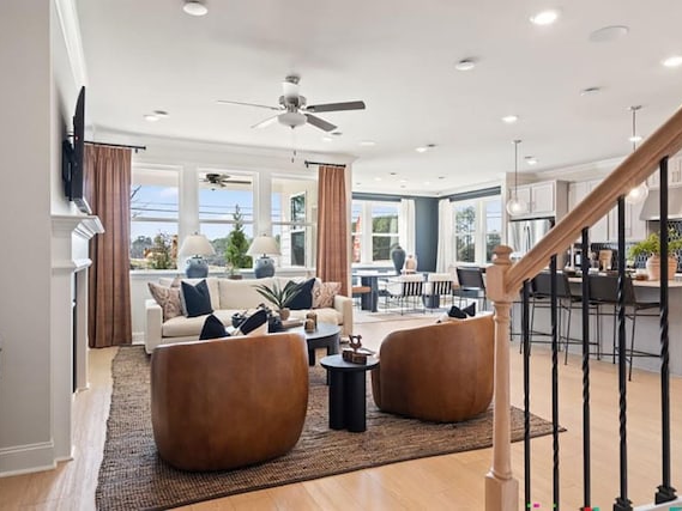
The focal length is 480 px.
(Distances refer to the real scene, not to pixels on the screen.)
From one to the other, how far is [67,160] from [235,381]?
2.04 m

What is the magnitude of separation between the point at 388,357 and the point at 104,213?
4.43 m

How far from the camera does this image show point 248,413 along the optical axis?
8.16 feet

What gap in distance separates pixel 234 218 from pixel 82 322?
3.31 m

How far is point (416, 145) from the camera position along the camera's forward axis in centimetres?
685

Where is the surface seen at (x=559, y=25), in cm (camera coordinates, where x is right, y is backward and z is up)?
(145, -320, 153)

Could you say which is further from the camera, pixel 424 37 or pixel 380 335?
pixel 380 335

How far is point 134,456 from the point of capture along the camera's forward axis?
2715mm

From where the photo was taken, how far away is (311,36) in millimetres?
3419

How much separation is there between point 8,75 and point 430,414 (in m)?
3.14

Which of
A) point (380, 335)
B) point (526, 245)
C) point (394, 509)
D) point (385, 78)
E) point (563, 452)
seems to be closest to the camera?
point (394, 509)

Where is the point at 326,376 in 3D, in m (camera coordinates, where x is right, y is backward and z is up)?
(-0.13, -4.51, -1.13)

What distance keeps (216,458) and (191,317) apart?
308cm

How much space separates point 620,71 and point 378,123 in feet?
8.37

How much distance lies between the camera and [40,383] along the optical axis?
259 centimetres

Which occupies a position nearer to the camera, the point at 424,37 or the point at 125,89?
the point at 424,37

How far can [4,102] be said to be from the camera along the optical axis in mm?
2520

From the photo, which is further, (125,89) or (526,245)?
(526,245)

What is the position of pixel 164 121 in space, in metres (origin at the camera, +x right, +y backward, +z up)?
(-2.05, -5.61, 1.56)

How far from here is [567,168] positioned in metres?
8.41

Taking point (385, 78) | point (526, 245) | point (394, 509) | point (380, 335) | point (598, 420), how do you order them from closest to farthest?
point (394, 509) < point (598, 420) < point (385, 78) < point (380, 335) < point (526, 245)

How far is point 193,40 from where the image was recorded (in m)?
3.49

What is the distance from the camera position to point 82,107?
10.3 ft
